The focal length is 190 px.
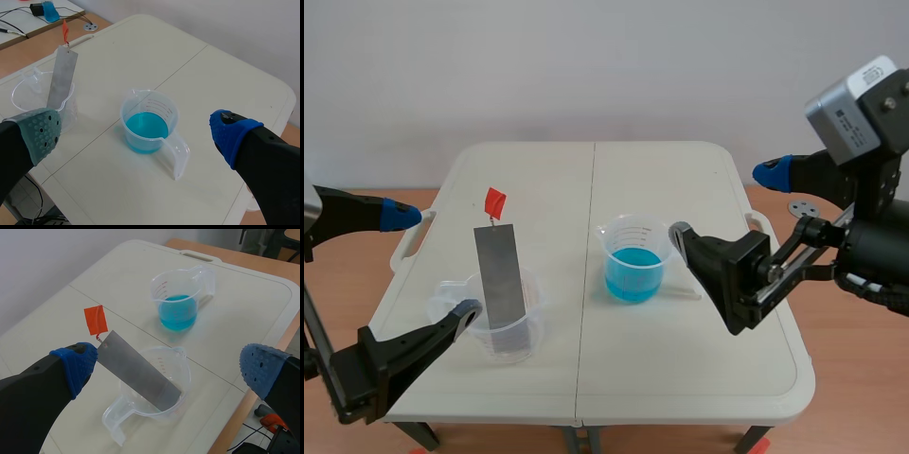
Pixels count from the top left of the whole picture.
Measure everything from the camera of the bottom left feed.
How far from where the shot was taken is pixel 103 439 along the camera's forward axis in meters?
0.285

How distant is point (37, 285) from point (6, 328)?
174 millimetres

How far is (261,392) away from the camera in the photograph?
9.2 centimetres

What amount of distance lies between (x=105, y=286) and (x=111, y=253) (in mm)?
167

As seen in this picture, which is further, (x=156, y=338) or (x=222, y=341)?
(x=156, y=338)

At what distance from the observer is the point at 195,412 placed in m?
0.279

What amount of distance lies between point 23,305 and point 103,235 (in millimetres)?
391

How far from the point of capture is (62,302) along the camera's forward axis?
19.82 inches

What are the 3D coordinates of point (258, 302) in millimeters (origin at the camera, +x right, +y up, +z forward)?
(213, 86, 364)

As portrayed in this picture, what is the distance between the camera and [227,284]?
0.409 meters

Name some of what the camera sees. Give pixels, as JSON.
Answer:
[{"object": "plate", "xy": [136, 372]}]

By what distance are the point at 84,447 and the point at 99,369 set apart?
0.135 metres

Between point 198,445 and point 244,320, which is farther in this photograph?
point 244,320

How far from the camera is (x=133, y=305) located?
17.15 inches

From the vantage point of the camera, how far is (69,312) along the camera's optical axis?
1.548 ft

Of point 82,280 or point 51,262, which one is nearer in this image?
point 82,280

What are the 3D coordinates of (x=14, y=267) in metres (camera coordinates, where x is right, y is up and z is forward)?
(-0.409, 0.232, 0.545)

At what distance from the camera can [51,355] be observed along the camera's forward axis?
3.41 inches
